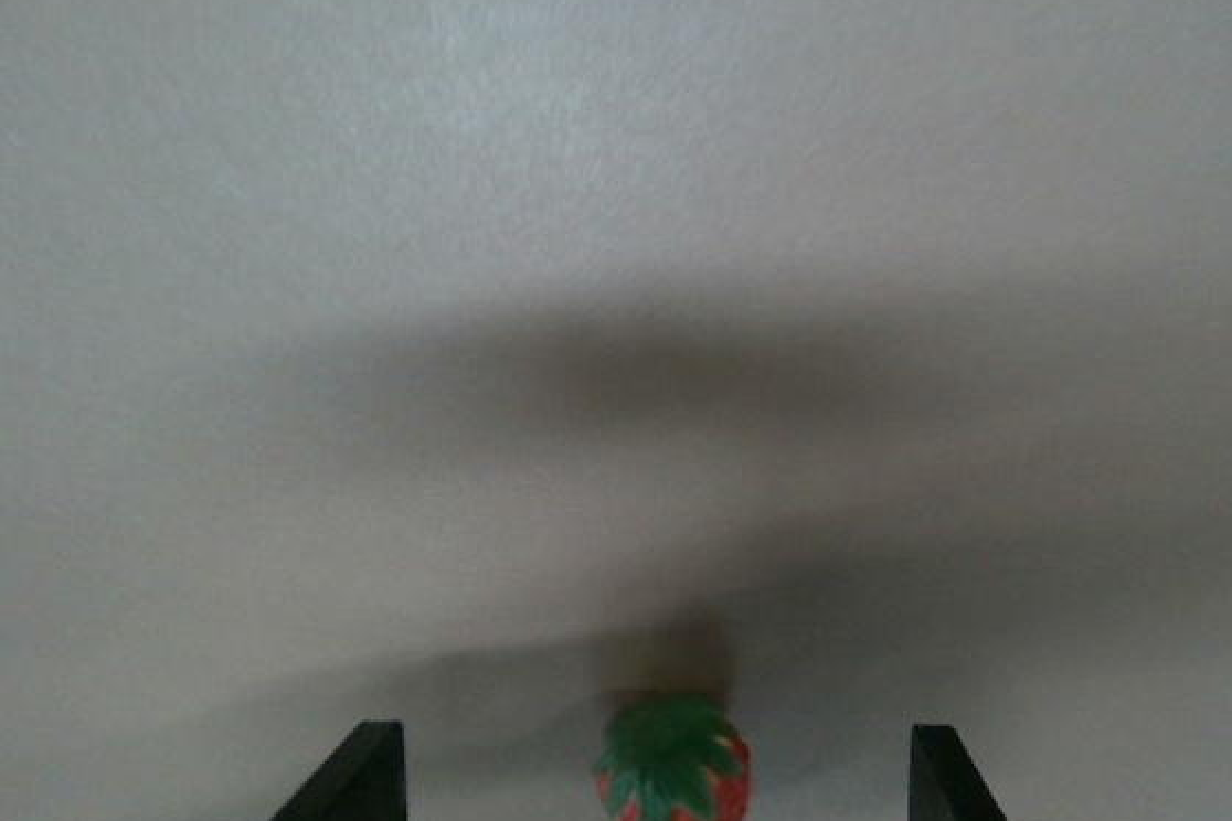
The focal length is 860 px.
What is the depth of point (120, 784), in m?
0.18
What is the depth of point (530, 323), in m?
0.17
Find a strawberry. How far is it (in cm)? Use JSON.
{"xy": [674, 764], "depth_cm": 16.2}
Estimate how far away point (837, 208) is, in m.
0.17
